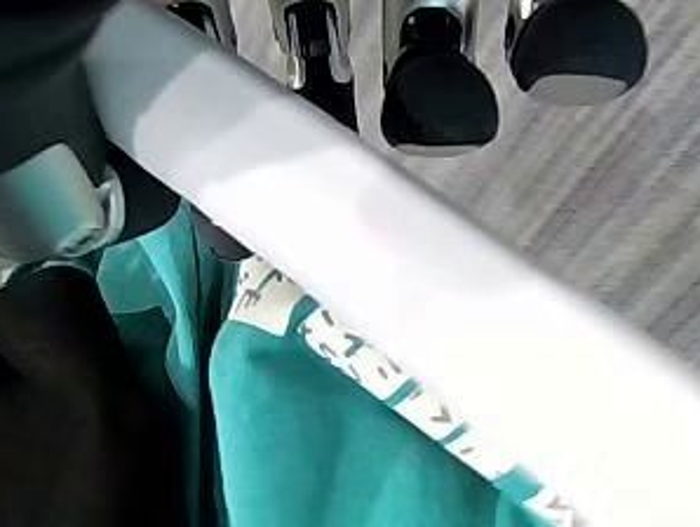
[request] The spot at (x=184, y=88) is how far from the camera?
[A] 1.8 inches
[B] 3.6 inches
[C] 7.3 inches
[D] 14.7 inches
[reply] B
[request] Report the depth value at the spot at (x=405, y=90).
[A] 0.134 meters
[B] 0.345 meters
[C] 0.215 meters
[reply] A
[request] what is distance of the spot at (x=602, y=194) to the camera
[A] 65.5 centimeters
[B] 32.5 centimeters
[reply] A
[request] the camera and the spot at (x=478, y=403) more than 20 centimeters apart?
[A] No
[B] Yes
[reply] A
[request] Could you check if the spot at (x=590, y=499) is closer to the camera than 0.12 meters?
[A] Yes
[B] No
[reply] A
